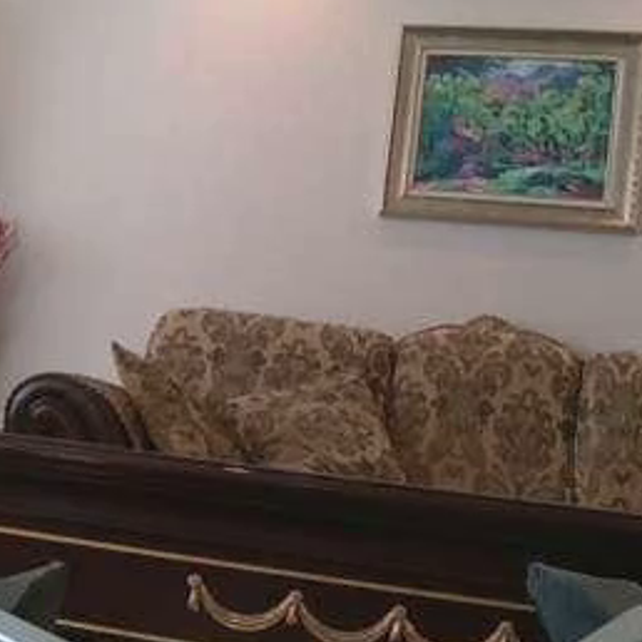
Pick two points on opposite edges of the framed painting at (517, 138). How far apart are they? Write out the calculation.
Actual size ≈ 64.8 cm
Edges: (512, 221), (524, 30)
Size in pixels = √((524 - 512)² + (221 - 30)²) = 191 px
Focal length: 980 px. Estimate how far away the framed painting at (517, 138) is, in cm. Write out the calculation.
Distance from the camera = focal length × actual size / size in pixels = 980 × 64.8 / 191 = 332.5 cm
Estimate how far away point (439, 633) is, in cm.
101.5
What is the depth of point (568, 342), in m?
3.08
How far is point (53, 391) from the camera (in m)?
2.40
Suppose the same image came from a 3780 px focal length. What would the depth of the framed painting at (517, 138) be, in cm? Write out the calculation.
Distance from the camera = focal length × actual size / size in pixels = 3780 × 64.8 / 191 = 1282.4 cm
